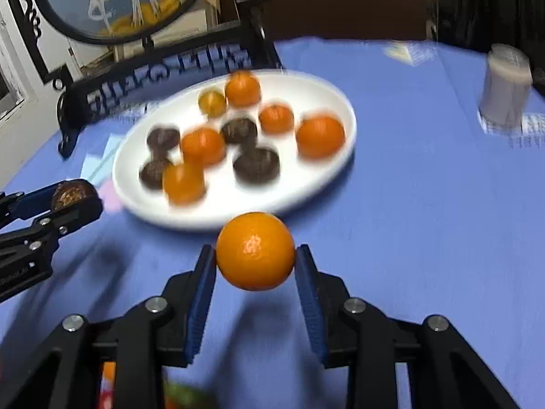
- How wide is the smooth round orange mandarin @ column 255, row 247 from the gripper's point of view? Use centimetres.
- Around 3.4 centimetres
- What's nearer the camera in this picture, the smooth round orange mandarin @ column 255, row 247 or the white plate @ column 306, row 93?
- The smooth round orange mandarin
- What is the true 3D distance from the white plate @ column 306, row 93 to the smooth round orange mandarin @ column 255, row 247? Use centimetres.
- Around 25.6 centimetres
